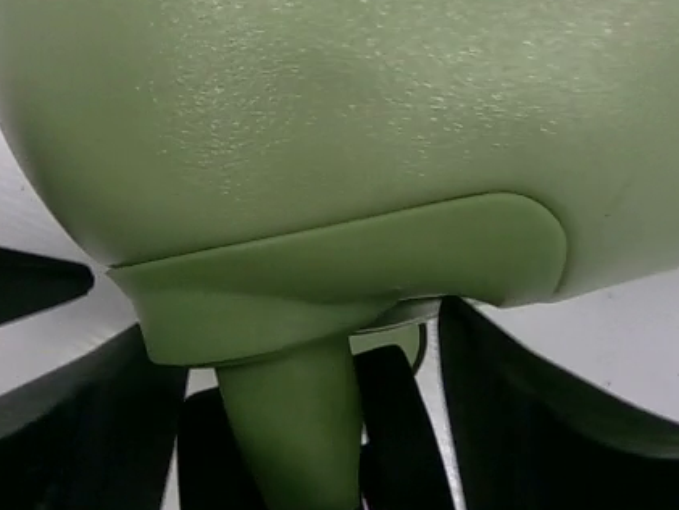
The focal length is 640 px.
Q: Tell me the distance between the spot at pixel column 515, row 294 and the spot at pixel column 163, row 236. Report lengths in inches.
A: 2.1 in
Q: what's the real distance the spot at pixel column 536, row 280 to the spot at pixel column 516, row 221
Report lengths in inches.
A: 0.5 in
Q: Depth to the spot at pixel column 515, row 294, please. Report lengths in inches.
A: 3.9 in
Q: Please tell me the depth of the spot at pixel column 142, row 126 as seen from the camera. Report lengths in inches.
A: 3.1 in
Q: How far into the scene is the spot at pixel column 441, row 21, counting from the camera? Report lengths in inches.
A: 3.2 in
Q: If I'm looking through this camera, how far away is the spot at pixel column 536, row 280? Report lengths in inches.
A: 3.8 in
Q: What's the distance from my viewpoint to the spot at pixel column 163, row 236? Report lengths in inches.
A: 3.4 in
